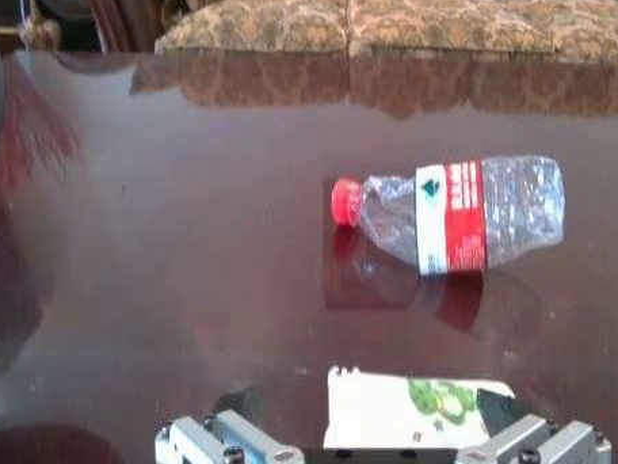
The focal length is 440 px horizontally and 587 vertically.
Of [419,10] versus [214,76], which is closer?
[214,76]

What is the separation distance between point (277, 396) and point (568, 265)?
0.935 feet

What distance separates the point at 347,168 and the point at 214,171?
6.20 inches

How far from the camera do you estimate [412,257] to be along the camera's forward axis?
0.395 metres

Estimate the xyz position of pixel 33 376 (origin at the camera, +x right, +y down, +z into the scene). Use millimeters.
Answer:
(-194, 77, 324)

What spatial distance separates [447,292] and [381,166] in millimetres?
194

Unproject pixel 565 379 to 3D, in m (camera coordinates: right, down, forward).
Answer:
(0.185, 0.079, 0.300)

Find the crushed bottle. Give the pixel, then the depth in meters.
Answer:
[460,212], 0.367 meters

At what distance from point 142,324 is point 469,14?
3.929 ft

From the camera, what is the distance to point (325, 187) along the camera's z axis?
502 mm

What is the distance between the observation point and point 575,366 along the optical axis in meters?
0.308

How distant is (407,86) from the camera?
2.400 ft

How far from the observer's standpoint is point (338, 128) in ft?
2.034

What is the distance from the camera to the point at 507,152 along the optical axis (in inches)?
21.79

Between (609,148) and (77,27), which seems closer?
(609,148)

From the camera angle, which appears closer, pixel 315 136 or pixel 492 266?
pixel 492 266

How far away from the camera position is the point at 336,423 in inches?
11.10

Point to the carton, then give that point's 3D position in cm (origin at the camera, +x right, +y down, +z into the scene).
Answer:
(409, 411), at (6.7, 8.9, 28.5)

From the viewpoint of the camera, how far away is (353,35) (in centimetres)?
122.8
